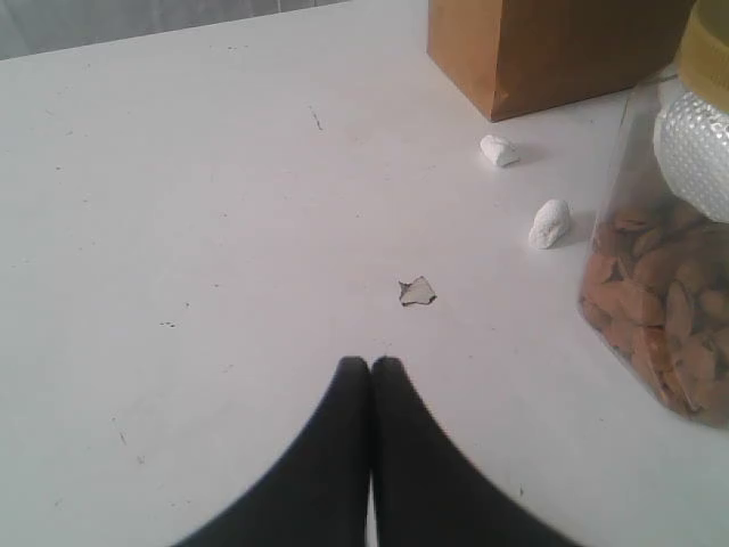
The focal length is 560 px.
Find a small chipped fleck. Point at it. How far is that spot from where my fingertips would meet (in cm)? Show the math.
Where the fingertips would meet: pixel (370, 398), depth: about 12.0 cm
Small chipped fleck: pixel (418, 292), depth: about 31.9 cm
Forward = object depth - fingertip depth = 31.9 - 12.0 = 19.9 cm
Right of the fingertips: about 3.0 cm
Down from the fingertips: about -0.7 cm
Straight-line distance = sqrt(forward^2 + right^2 + down^2) = sqrt(19.9^2 + 3.0^2 + (-0.7)^2) = 20.1 cm
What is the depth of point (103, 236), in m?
0.377
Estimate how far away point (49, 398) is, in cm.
28.2
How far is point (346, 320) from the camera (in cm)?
30.6
